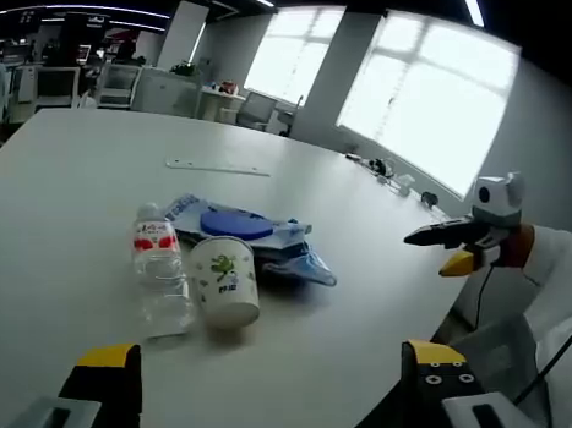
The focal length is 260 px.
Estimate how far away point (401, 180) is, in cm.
166.6
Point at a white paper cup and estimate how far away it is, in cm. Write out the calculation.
Pixel: (221, 259)
Edges: (218, 236), (229, 328)
Span in pixels = √((229 - 218)² + (328 - 236)²) = 93 px
Actual span ≈ 9.7 cm
Depth = focal length × actual span / span in pixels = 260 × 9.7 / 93 = 27.1 cm
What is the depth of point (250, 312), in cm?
24.0
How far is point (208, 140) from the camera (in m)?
0.823
